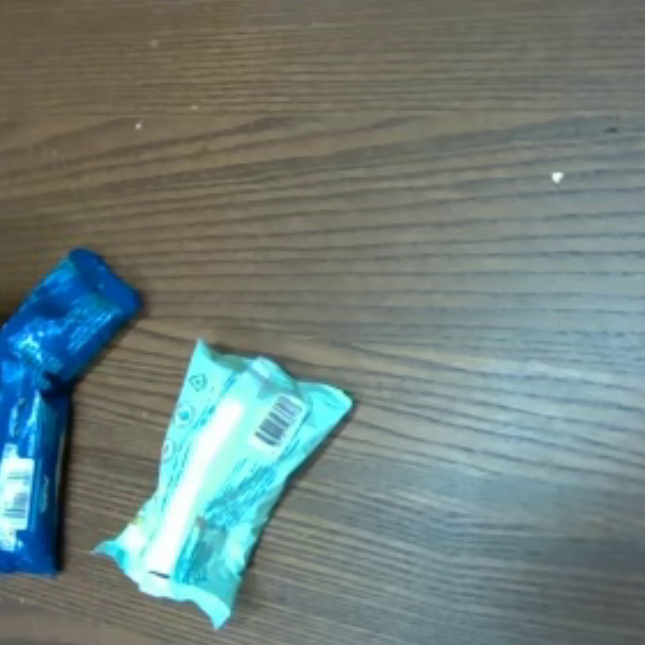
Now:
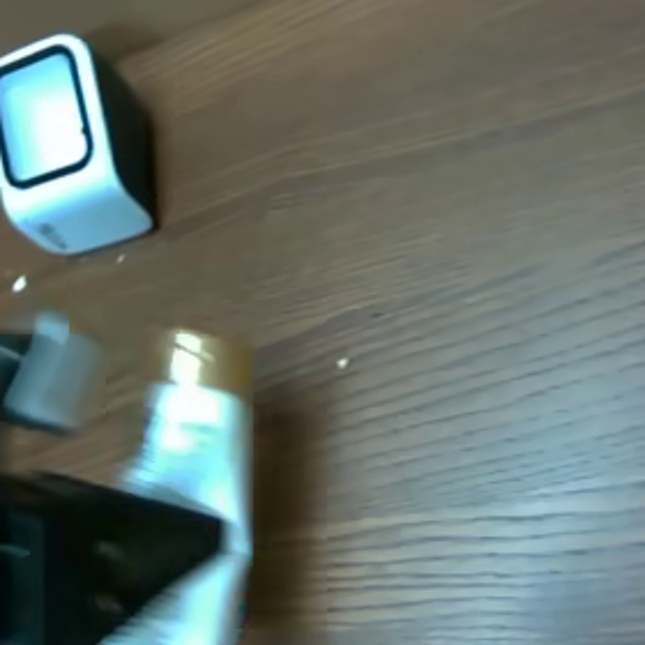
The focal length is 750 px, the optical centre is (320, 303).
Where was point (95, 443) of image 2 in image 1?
[223, 200]
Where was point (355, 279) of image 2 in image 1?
[596, 80]
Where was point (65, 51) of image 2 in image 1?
out of view
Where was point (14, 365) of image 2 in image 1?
moved
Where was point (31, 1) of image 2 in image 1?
out of view
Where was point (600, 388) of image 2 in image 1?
out of view
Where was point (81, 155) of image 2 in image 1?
out of view
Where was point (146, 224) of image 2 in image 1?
out of view
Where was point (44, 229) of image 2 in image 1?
out of view
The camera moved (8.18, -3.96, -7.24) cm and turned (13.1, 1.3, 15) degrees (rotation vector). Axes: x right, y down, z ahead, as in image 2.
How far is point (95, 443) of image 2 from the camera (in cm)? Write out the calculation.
Same point in image 1: (223, 200)
Lens distortion: small
Without the rotation = (223, 200) rotated by (-13.1, -1.3, -15) degrees = (205, 401)
Parallax in x = 205 - 95 = 110 px
Pixels from centre = 205 - 320 = -115 px
Depth = (focal length × move right - pixels from centre × move ahead) / parallax = (750 × 8.18 - (-115) × (-7.24)) / 110 = (6135 - 832.6) / 110 = 5302.4 / 110 = 48.2 cm
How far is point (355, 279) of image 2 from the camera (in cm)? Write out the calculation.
Same point in image 1: (596, 80)
Lens distortion: small
Without the rotation = (596, 80) rotated by (-13.1, -1.3, -15) degrees = (522, 200)
Parallax in x = 522 - 355 = 167 px
Pixels from centre = 522 - 320 = 202 px
Depth = (focal length × move right - pixels from centre × move ahead) / parallax = (750 × 8.18 - 202 × (-7.24)) / 167 = (6135 - (-1462.48)) / 167 = 7597.48 / 167 = 45.5 cm
